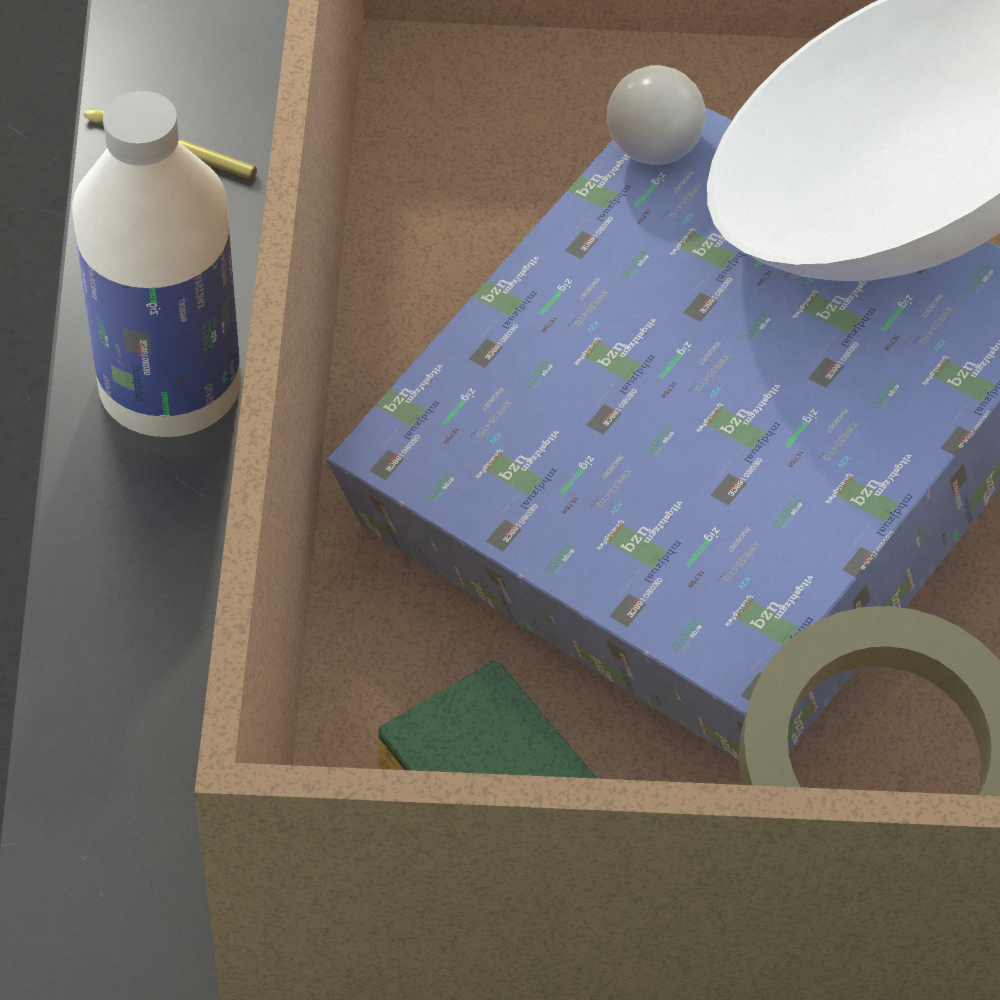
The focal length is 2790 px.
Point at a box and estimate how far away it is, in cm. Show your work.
Pixel: (686, 441)
Edges: (512, 252), (925, 581)
Size in pixels = sqrt((925 - 512)^2 + (581 - 252)^2) = 528 px
True size: about 23.3 cm
Distance = focal length * true size / size in pixels = 2790 * 23.3 / 528 = 123.1 cm
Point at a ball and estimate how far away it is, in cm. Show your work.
Pixel: (656, 115)
Edges: (607, 115), (705, 115)
Size in pixels = 705 - 607 = 98 px
True size: about 4.2 cm
Distance = focal length * true size / size in pixels = 2790 * 4.2 / 98 = 119.6 cm
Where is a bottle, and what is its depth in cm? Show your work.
Pixel: (157, 274)
Edges: (81, 273), (230, 253)
Size in pixels = sqrt((230 - 81)^2 + (273 - 253)^2) = 150 px
True size: about 6.4 cm
Distance = focal length * true size / size in pixels = 2790 * 6.4 / 150 = 119.0 cm
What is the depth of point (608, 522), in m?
1.132
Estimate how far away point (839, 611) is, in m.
1.092
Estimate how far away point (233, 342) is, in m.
1.245
